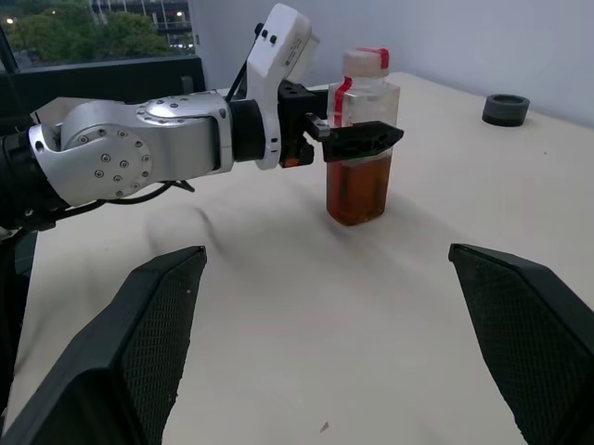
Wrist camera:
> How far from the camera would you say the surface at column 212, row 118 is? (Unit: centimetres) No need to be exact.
Estimated at 26 cm.
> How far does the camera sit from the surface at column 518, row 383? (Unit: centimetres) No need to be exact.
It's roughly 7 cm from the lens.
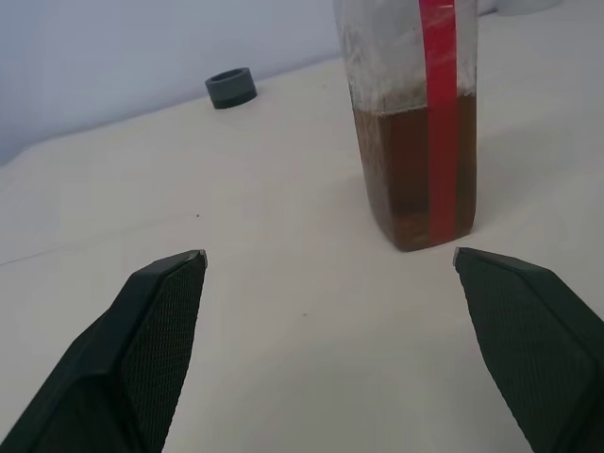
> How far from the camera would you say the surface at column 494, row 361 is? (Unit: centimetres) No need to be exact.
Estimated at 8 cm.
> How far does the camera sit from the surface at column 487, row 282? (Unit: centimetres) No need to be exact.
It's roughly 9 cm from the lens.
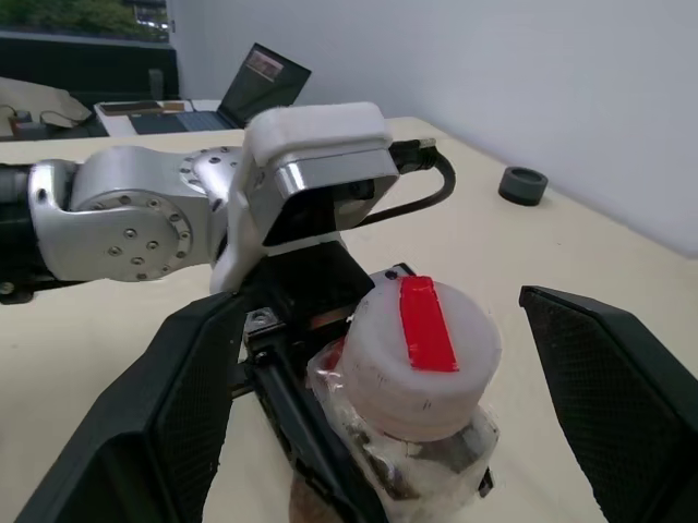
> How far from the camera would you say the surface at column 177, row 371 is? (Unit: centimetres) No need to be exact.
Estimated at 7 cm.
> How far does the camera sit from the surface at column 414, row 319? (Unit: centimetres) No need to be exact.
It's roughly 12 cm from the lens.
